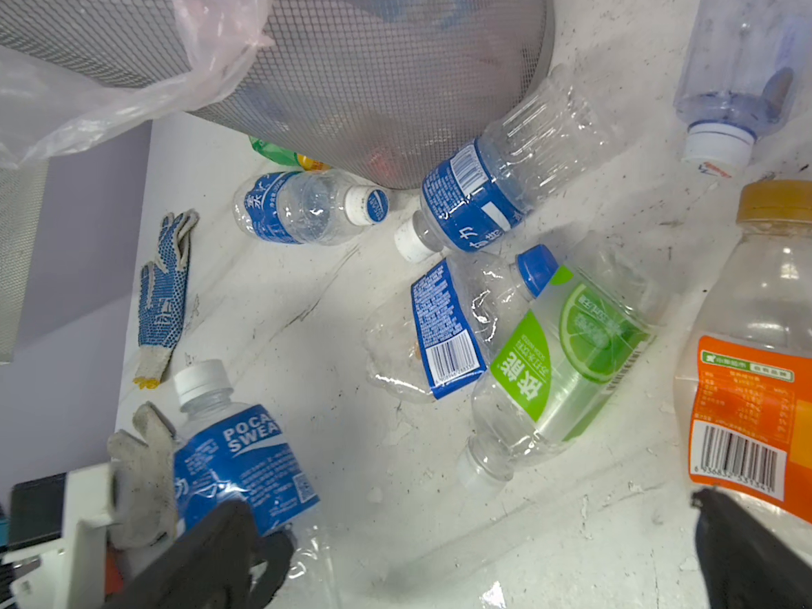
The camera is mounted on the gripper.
**Still short of the orange-labelled bottle at pixel (781, 382) after the jaws advance 0.08 meters straight ahead?**
Yep

**Which way is the orange-labelled bottle at pixel (781, 382) from the fingertips, left or right, and how far? Tell me briefly.**
0.147 meters to the right, roughly.

